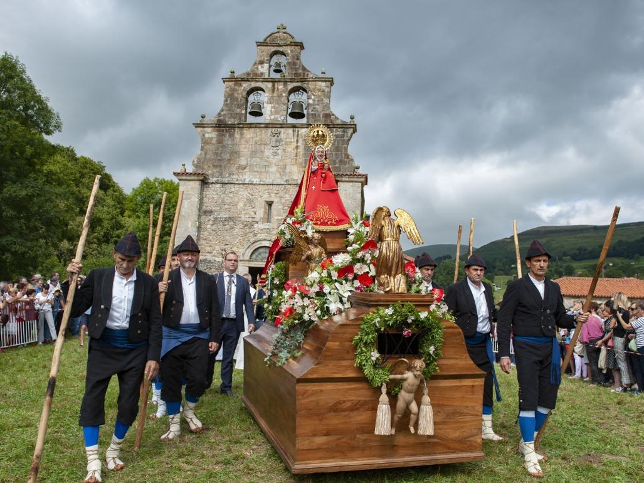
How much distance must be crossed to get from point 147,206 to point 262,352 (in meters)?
36.1

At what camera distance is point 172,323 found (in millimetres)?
5489

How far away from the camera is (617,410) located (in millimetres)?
7152

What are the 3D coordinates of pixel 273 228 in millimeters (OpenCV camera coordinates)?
(-1997, -527, 20568)

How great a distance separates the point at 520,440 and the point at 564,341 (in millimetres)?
6872

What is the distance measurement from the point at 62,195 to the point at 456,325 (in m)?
19.8

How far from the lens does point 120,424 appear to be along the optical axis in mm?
4472

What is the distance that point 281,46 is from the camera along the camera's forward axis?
22.1 m

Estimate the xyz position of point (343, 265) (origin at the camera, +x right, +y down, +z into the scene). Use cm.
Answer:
(21, 24, 503)

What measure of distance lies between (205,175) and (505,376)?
48.4ft

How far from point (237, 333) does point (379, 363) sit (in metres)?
3.71

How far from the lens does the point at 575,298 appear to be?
122ft

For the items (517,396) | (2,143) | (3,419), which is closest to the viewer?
(3,419)

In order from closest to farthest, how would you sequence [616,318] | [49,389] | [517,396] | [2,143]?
[49,389] < [517,396] < [616,318] < [2,143]

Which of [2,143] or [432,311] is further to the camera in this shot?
[2,143]

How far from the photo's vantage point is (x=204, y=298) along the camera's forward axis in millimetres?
5621

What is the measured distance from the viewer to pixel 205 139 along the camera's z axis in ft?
69.3

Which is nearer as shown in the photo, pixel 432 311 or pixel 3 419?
pixel 432 311

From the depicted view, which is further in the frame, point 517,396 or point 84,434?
point 517,396

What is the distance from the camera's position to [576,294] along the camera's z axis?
3805 cm

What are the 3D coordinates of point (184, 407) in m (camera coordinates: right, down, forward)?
(-1.57, 1.90, 5.79)

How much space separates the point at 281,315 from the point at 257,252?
15.4 meters

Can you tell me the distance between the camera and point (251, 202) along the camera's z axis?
20693 mm
